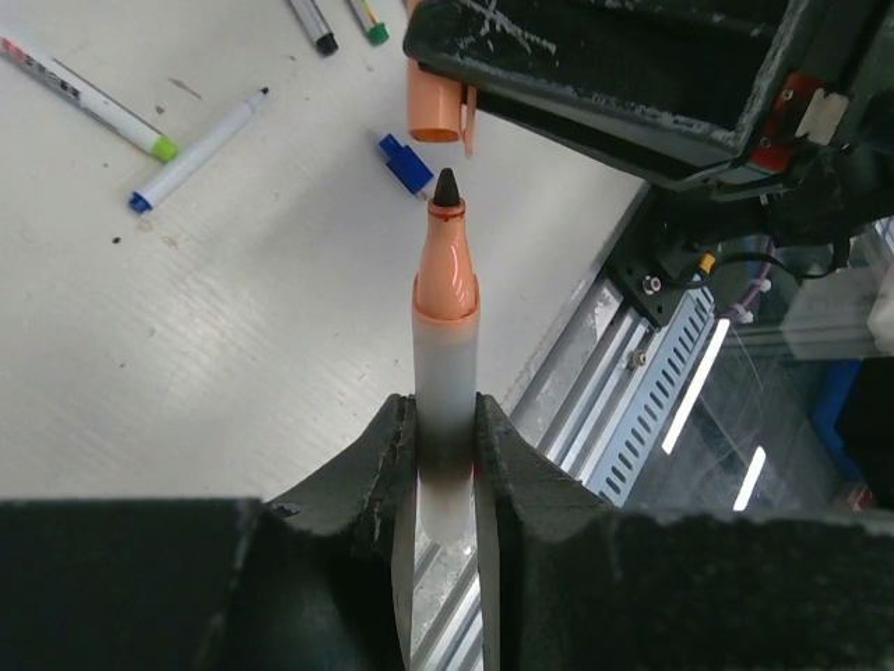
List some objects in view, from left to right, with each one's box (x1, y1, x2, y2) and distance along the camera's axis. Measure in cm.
white marker with green tip: [0, 24, 179, 162]; 22.5 cm
white marker with blue cap: [129, 88, 270, 214]; 24.7 cm
blue marker cap: [379, 134, 434, 196]; 29.6 cm

